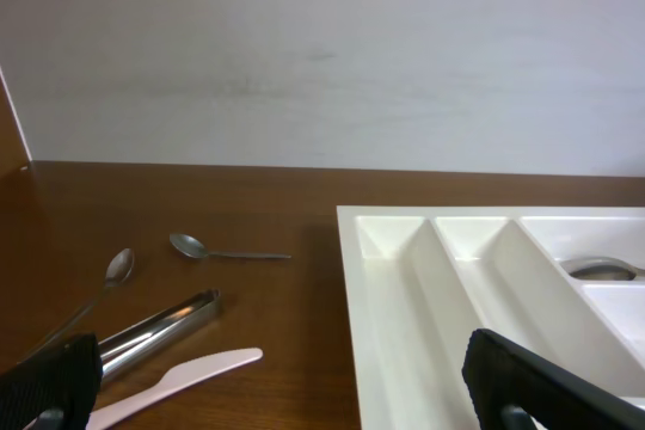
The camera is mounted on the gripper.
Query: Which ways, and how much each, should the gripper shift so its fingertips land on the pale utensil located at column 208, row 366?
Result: Left by 2.3 in, down by 6.3 in, forward by 5.7 in
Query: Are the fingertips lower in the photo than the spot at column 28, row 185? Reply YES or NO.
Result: YES
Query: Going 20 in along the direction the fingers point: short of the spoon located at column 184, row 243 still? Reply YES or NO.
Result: NO
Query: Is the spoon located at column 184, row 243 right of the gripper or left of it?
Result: Left
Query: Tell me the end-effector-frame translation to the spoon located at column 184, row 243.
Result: Left by 4.3 in, down by 5.5 in, forward by 11.6 in
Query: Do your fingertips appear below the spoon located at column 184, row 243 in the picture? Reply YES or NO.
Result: YES
